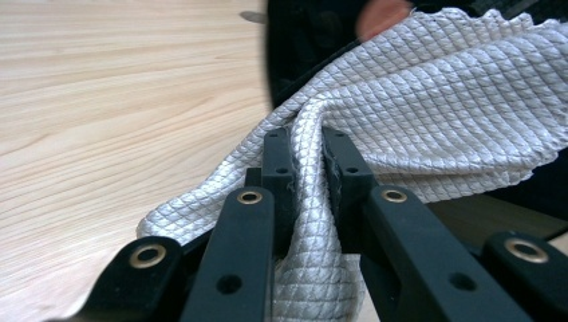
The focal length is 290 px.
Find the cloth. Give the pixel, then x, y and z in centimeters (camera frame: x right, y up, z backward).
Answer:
(414,101), at (4.7, 2.2, -10.5)

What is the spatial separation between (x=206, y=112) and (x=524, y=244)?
0.207 m

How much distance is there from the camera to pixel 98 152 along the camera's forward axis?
0.174 metres

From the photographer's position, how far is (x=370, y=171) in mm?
80

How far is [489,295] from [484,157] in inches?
2.74

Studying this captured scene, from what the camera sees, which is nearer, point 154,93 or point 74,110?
point 74,110

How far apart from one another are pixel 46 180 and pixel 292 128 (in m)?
0.139

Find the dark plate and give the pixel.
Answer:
(308, 40)

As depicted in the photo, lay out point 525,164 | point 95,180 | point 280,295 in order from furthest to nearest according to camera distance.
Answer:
1. point 95,180
2. point 525,164
3. point 280,295

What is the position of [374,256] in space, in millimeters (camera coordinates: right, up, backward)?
(23, -24, -74)

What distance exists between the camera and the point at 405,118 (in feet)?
0.351

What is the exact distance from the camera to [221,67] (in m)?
0.282

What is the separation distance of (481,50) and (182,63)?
0.800 ft

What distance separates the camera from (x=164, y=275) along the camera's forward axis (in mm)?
55

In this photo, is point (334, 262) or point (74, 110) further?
point (74, 110)

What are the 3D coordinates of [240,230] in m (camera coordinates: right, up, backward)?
(-0.009, -0.015, -0.063)

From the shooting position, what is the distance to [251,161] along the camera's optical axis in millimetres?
117

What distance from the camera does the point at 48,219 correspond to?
0.138 meters

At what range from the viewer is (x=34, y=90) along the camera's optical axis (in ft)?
0.662
